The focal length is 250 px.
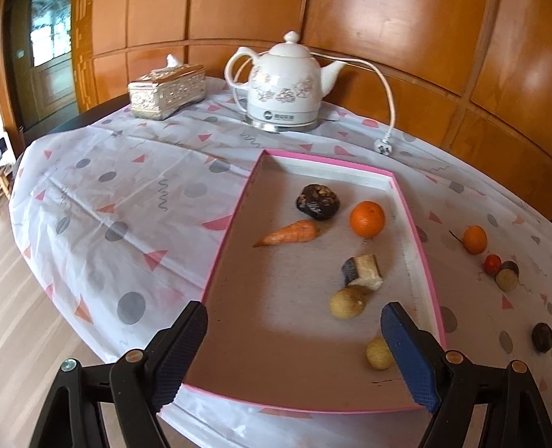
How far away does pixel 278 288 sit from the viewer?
0.215 metres

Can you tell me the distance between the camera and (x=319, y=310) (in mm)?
201

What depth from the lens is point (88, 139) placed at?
43.0 cm

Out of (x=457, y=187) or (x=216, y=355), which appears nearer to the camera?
(x=216, y=355)

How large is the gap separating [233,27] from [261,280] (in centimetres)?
65.7

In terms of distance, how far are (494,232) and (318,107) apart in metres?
0.410

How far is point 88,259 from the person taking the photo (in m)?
0.217

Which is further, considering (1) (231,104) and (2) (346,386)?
(1) (231,104)

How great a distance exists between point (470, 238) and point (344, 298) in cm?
23.1

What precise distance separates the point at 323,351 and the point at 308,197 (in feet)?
0.533

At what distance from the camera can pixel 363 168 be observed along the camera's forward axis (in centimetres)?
33.3

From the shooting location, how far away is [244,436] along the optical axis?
0.440ft

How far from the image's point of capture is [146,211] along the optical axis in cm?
27.6

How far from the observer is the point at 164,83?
453 millimetres

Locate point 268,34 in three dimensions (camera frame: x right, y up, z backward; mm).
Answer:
(-26, 472, -500)

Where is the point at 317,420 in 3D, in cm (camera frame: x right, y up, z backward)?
(2.7, -13.8, -13.7)

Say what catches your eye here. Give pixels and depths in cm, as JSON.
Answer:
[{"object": "pink tray", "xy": [229, 235], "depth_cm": 22.7}]

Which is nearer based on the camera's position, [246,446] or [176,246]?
[246,446]
